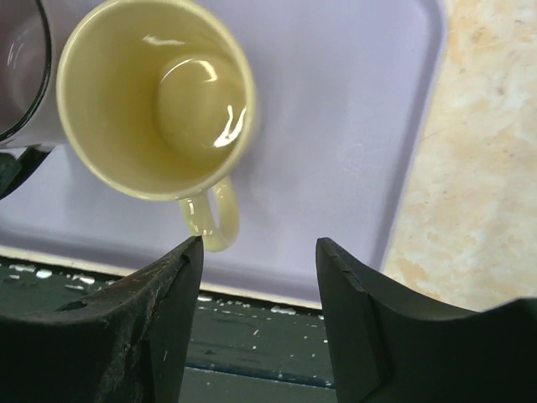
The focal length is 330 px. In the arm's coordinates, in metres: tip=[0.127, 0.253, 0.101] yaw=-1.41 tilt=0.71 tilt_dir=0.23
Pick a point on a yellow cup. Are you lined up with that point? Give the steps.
Yellow cup: pixel (157, 101)
Spot straight below the gripper: (269, 212)
Gap right in the picture ≈ -0.071 m
Gap up in the picture ≈ 0.073 m
Picture right, in the arm's axes = (cos(yaw), sin(yaw)) = (cos(-1.41), sin(-1.41)) = (0.160, -0.987)
Picture up, in the arm's axes = (-sin(yaw), cos(yaw)) = (0.987, 0.160)
Move = gap right · picture right + gap up · picture up = -0.071 · (0.160, -0.987) + 0.073 · (0.987, 0.160) = (0.061, 0.082) m
Target = tip + move = (0.127, 0.253) + (0.061, 0.082) = (0.188, 0.335) m
Length of the move = √(0.061² + 0.082²) = 0.102 m
Lined up (within 0.02 m)? 0.102 ≥ 0.02, so no
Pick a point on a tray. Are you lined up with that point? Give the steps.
Tray: pixel (346, 71)
Spot straight below the gripper: (269, 212)
Gap right in the picture ≈ 0.050 m
Gap up in the picture ≈ 0.095 m
Picture right, in the arm's axes = (cos(yaw), sin(yaw)) = (cos(-1.41), sin(-1.41)) = (0.160, -0.987)
Picture up, in the arm's axes = (-sin(yaw), cos(yaw)) = (0.987, 0.160)
Move = gap right · picture right + gap up · picture up = 0.050 · (0.160, -0.987) + 0.095 · (0.987, 0.160) = (0.102, -0.034) m
Target = tip + move = (0.127, 0.253) + (0.102, -0.034) = (0.229, 0.219) m
Length of the move = √(0.102² + (-0.034)²) = 0.108 m
Lined up (within 0.02 m)? 0.108 ≥ 0.02, so no
